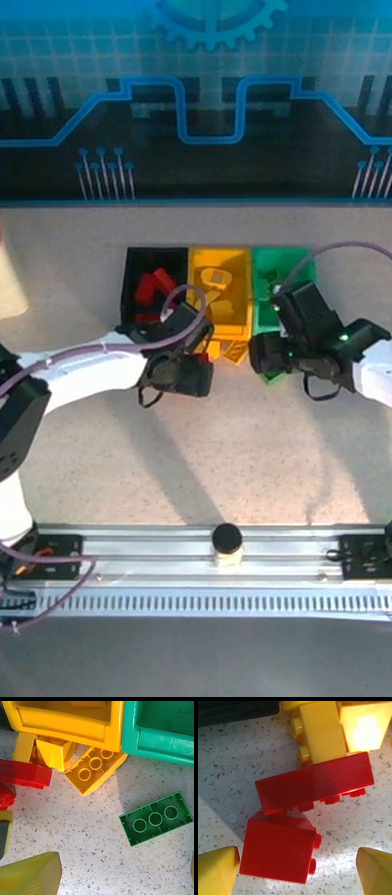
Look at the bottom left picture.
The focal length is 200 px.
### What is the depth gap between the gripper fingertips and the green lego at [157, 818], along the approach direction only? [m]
Around 0.09m.

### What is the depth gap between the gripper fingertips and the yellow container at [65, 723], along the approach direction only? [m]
Around 0.13m.

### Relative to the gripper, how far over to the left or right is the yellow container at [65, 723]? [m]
0.06m left.

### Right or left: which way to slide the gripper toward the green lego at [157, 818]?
Right.

